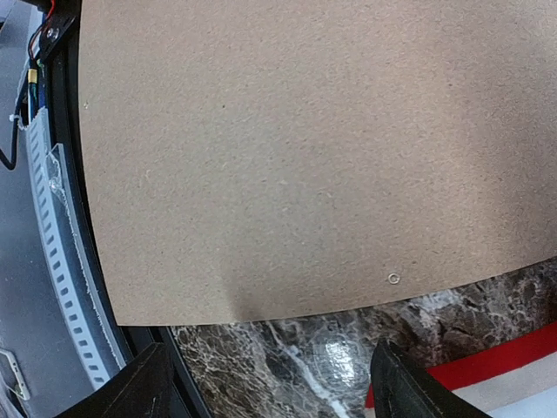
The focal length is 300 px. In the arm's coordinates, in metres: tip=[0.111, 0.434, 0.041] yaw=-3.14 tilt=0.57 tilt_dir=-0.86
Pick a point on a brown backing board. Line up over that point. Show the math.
Brown backing board: pixel (289, 152)
Where the gripper would land: (296, 331)
Gap right in the picture ≈ -0.002 m
Gap up in the picture ≈ 0.073 m
Picture right, in the arm's axes = (cos(yaw), sin(yaw)) = (cos(-3.14), sin(-3.14)) = (-1.000, -0.002)
Picture up, in the arm's axes = (-sin(yaw), cos(yaw)) = (0.002, -1.000)
Move = gap right × picture right + gap up × picture up = -0.002 × (-1.000, -0.002) + 0.073 × (0.002, -1.000) = (0.002, -0.073) m
Target = tip + move = (0.111, 0.434) + (0.002, -0.073) = (0.113, 0.361) m
Distance to move = √(0.002² + (-0.073)²) = 0.073 m
Already lined up (within 0.02 m)? 0.073 ≥ 0.02, so no
